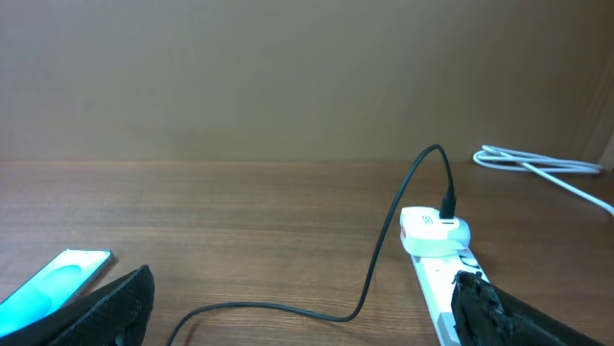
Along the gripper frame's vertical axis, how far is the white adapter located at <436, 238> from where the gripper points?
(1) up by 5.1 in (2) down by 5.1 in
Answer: (2) down by 5.1 in
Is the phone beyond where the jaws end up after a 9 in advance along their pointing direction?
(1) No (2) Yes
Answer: (1) No
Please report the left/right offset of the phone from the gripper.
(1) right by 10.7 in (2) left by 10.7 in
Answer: (2) left by 10.7 in
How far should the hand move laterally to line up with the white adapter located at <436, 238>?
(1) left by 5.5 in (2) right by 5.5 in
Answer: (2) right by 5.5 in
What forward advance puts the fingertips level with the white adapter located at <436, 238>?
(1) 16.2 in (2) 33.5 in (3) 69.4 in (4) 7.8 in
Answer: (4) 7.8 in
